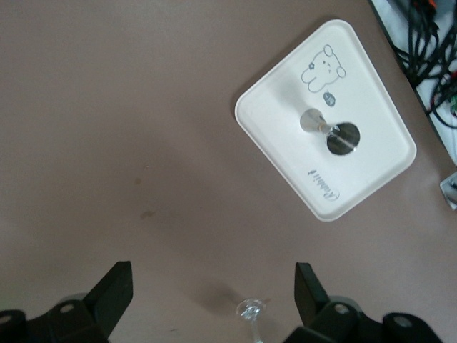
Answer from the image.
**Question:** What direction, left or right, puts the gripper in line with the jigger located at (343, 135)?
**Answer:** right

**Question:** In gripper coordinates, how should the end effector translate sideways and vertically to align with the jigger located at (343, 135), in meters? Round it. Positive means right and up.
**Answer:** (0.16, 0.10)

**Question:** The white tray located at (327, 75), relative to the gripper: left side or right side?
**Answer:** right

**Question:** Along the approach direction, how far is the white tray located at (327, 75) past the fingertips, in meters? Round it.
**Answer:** 0.30

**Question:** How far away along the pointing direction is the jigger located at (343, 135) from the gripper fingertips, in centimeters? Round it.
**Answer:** 20

